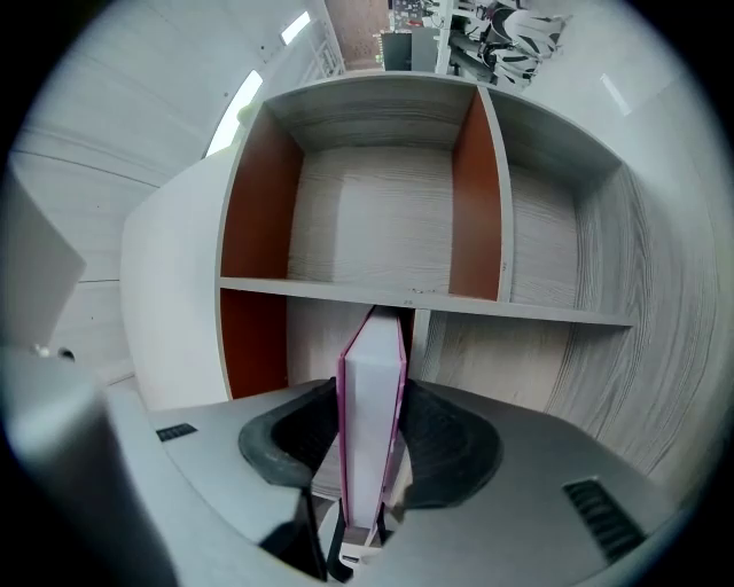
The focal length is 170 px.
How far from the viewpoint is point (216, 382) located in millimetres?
315

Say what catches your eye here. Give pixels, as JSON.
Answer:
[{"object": "book", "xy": [373, 401]}]

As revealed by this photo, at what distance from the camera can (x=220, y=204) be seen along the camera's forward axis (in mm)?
281
